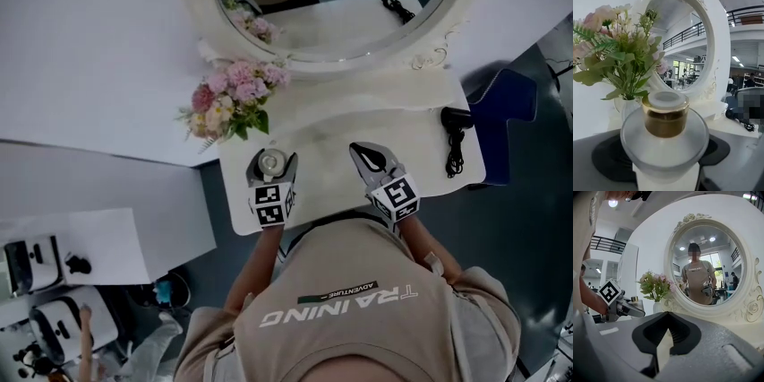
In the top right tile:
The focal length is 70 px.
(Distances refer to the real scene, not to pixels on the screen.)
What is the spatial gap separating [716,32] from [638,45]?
0.58 m

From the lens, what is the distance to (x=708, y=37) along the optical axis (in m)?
0.41

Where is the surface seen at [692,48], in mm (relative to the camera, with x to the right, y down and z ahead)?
(1240, -2371, 3347)

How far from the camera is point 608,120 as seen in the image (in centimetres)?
23.9

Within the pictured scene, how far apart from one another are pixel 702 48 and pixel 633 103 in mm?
4189

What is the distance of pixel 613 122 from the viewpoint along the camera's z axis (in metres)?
0.23

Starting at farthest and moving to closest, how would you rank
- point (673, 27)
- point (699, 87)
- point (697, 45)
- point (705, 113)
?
point (673, 27)
point (697, 45)
point (699, 87)
point (705, 113)

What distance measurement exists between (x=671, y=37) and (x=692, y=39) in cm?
167.8

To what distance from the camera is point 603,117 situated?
0.749 ft

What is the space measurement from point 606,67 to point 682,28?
505.1 cm

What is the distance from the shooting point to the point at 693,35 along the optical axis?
309.9 cm

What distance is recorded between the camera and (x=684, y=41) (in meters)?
3.52

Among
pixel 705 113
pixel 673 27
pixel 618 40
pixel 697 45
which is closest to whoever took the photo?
pixel 618 40

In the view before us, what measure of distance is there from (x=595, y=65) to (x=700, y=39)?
4.08 m

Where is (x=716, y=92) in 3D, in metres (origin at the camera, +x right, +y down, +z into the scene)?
(0.409, -0.027, 0.577)

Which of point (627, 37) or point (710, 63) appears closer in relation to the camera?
point (627, 37)

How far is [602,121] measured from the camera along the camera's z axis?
0.23 meters

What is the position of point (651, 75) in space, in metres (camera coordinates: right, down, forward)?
(-0.058, -0.069, 0.250)

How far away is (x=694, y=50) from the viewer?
3419 millimetres

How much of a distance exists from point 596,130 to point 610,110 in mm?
132

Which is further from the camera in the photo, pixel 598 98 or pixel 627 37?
pixel 598 98

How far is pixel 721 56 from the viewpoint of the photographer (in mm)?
473
